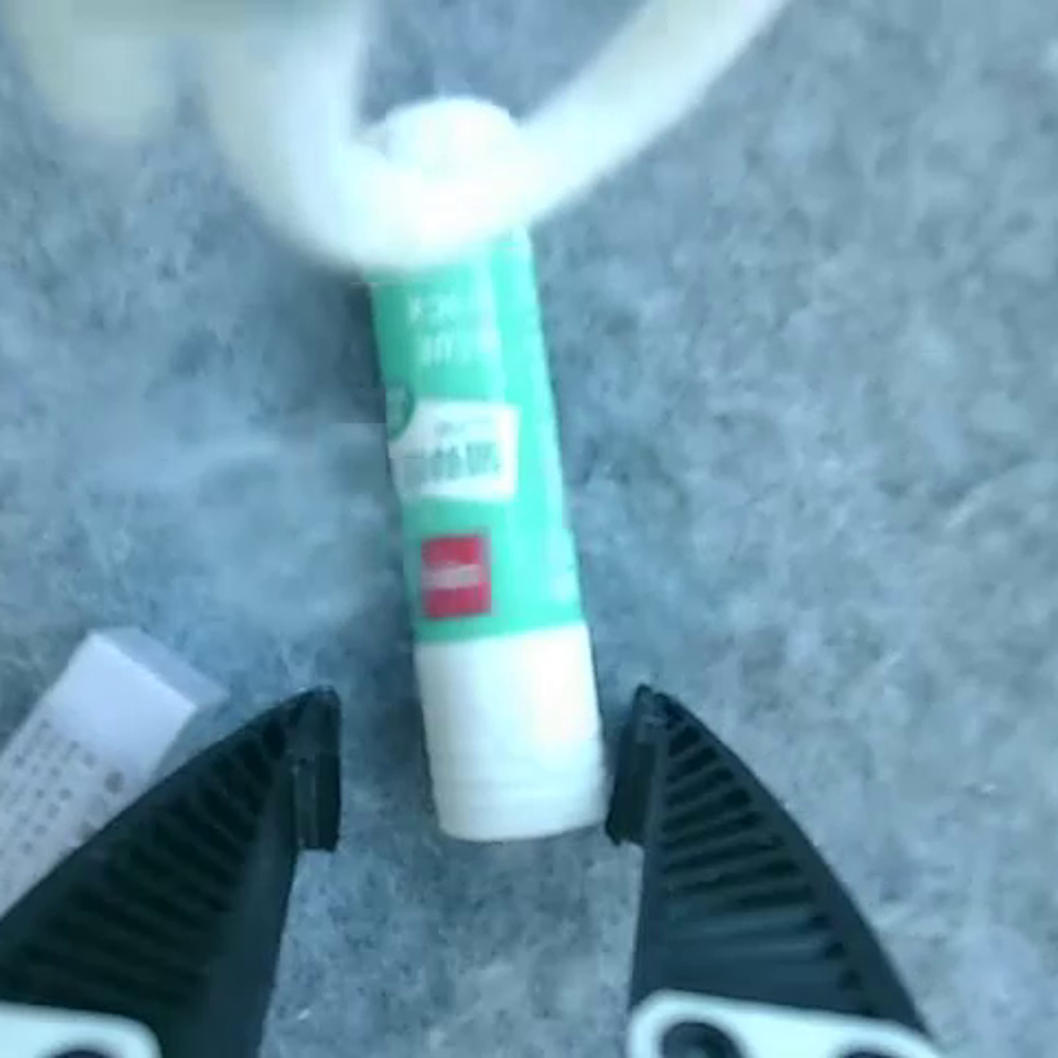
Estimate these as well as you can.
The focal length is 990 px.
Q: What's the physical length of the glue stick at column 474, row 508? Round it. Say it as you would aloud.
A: Seven centimetres.
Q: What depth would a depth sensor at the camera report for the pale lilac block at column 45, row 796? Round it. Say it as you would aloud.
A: Thirteen centimetres.
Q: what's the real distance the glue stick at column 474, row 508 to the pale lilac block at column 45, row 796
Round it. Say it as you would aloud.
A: Seven centimetres.
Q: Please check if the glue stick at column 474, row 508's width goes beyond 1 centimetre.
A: Yes.
